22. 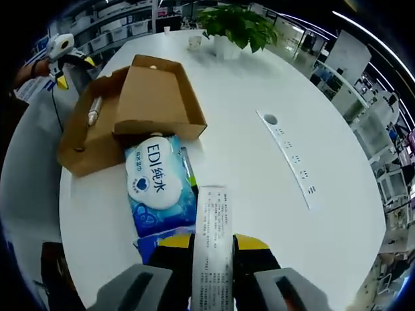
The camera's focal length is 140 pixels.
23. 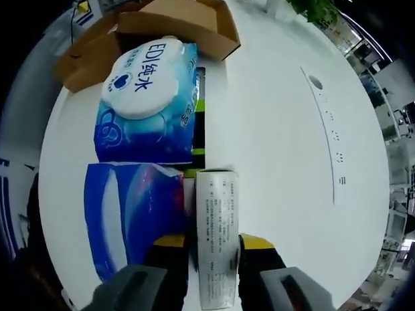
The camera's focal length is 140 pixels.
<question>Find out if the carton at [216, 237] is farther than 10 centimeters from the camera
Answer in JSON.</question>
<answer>{"result": false}</answer>
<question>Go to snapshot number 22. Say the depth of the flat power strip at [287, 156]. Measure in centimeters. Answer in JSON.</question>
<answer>{"result_cm": 29.5}</answer>
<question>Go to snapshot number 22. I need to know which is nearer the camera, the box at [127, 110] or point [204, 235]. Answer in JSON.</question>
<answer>{"result": "point [204, 235]"}</answer>
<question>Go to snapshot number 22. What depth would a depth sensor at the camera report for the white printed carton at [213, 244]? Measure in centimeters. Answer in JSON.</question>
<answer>{"result_cm": 8.0}</answer>
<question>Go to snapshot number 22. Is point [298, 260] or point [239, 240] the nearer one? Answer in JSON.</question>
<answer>{"result": "point [239, 240]"}</answer>
